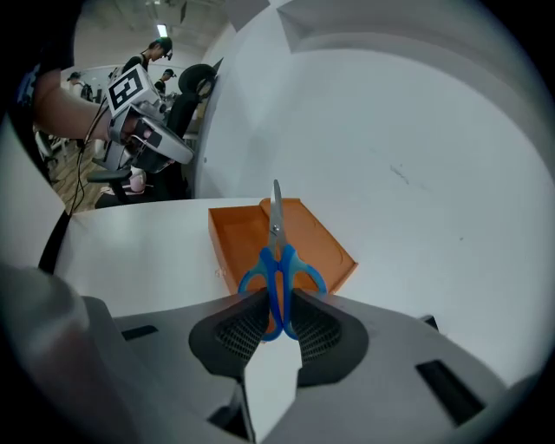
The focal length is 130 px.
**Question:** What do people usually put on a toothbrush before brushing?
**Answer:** Some toothpaste

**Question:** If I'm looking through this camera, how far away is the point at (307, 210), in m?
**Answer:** 0.419 meters.

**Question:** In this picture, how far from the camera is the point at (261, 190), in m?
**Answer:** 0.596 meters.

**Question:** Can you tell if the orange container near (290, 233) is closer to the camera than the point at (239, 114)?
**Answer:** Yes.

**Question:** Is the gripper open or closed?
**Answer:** The gripper is closed on the object it is holding.

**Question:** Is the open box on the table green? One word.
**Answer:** Orange

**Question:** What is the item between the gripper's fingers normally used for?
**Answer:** It is normally used for cutting things such as paper.

